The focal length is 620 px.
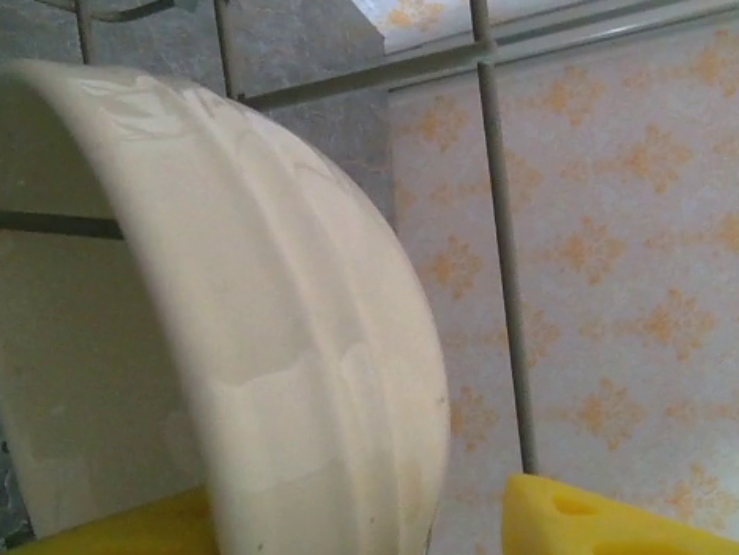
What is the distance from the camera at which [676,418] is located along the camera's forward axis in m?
0.498

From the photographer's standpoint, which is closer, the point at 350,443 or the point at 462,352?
the point at 350,443

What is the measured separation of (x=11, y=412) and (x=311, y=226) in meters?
0.092

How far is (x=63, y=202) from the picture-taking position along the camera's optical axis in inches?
4.48

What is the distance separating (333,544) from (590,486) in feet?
1.690

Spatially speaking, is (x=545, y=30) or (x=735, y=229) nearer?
(x=735, y=229)

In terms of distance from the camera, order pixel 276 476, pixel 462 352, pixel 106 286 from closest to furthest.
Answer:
pixel 276 476 → pixel 106 286 → pixel 462 352

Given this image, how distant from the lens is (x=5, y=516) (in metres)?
0.195

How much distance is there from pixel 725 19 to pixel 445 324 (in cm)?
35.4

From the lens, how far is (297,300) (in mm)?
68

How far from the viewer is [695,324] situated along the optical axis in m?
0.498

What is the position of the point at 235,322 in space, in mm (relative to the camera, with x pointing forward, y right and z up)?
(62, -13, -4)

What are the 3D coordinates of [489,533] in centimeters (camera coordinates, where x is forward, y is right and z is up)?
(55.1, 10.8, -23.0)

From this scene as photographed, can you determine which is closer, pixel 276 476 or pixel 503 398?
pixel 276 476

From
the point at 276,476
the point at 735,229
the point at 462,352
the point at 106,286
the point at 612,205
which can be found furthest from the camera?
the point at 462,352

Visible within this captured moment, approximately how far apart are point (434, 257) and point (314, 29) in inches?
9.68

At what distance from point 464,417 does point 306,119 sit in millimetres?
312

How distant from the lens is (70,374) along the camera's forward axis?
13.3 cm

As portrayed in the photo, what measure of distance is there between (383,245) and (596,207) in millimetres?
486

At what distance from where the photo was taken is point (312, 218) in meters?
0.077

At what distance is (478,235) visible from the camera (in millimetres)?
579

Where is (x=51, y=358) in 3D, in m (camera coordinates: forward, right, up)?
(0.131, -0.067, -0.017)

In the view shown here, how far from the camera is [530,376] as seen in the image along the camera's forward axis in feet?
1.800
